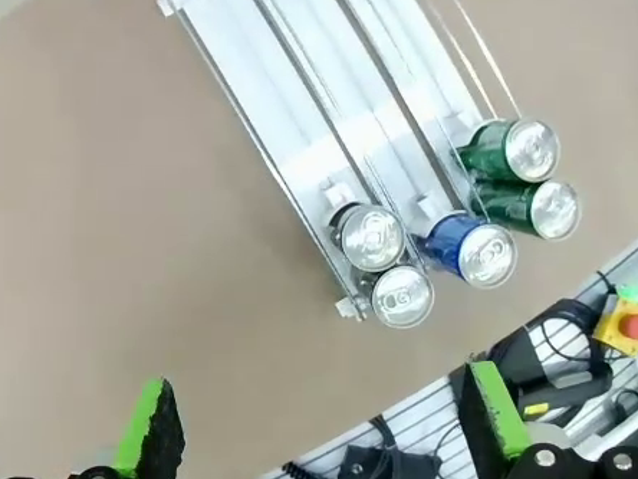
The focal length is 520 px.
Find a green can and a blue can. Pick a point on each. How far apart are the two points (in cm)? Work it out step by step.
Green can: at (543, 209), depth ≈ 39.0 cm
Blue can: at (467, 245), depth ≈ 39.2 cm
Offset across the image ≈ 7.5 cm
Depth offset = 39.2 - 39.0 = 0.2 cm
Straight-line distance = √(offset across the image² + depth offset²) = √(7.5² + 0.2²) = 7.5 cm
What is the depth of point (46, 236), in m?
0.51
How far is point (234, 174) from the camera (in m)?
0.51
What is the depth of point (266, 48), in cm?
49.0
